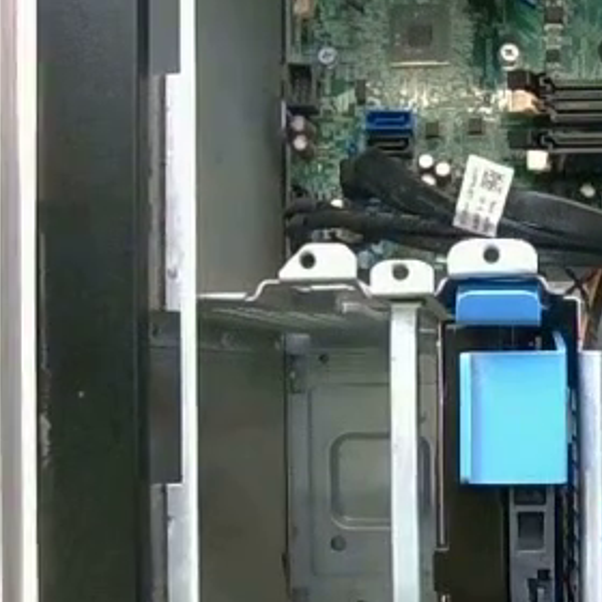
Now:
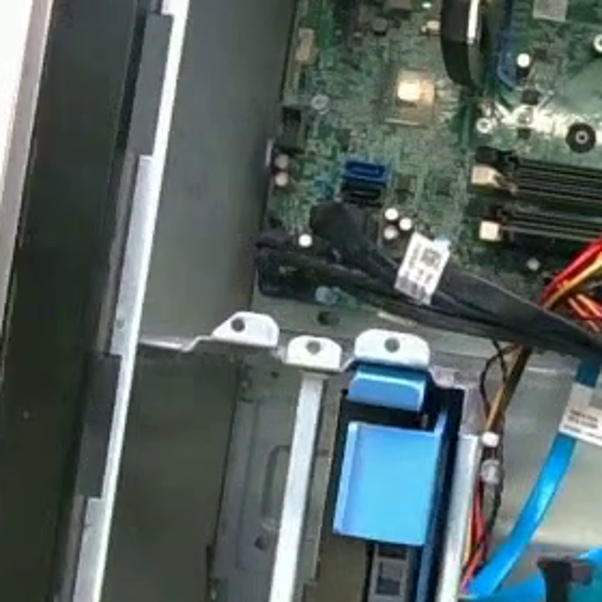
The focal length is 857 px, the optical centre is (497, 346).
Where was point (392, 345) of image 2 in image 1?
[491, 254]
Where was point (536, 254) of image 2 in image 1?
[588, 180]
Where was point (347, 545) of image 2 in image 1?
[475, 499]
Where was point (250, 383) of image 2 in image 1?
[298, 373]
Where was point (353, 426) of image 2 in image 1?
[464, 357]
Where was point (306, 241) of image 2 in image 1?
[338, 204]
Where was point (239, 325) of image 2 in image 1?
[309, 260]
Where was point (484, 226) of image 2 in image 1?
[531, 156]
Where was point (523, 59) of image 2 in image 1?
out of view
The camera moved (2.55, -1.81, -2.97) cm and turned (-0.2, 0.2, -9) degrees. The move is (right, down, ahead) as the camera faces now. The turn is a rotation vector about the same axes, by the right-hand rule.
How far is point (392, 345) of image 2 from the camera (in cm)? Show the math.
In image 1: (491, 254)
Lens distortion: small
Without the rotation = (491, 254) rotated by (0.2, -0.2, 9) degrees = (503, 251)
Disparity in x = 503 - 392 = 111 px
Pixels from centre = 503 - 497 = 6 px
Depth = (focal length * move right - pixels from centre * move ahead) / disparity = (857 * 2.55 - 6 * (-2.97)) / 111 = (2185.35 - (-17.82)) / 111 = 2203.17 / 111 = 19.8 cm
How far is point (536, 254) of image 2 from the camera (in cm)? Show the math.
In image 1: (588, 180)
Lens distortion: small
Without the rotation = (588, 180) rotated by (0.2, -0.2, 9) degrees = (610, 193)
Disparity in x = 610 - 536 = 74 px
Pixels from centre = 610 - 497 = 113 px
Depth = (focal length * move right - pixels from centre * move ahead) / disparity = (857 * 2.55 - 113 * (-2.97)) / 74 = (2185.35 - (-335.61)) / 74 = 2520.96 / 74 = 34.1 cm
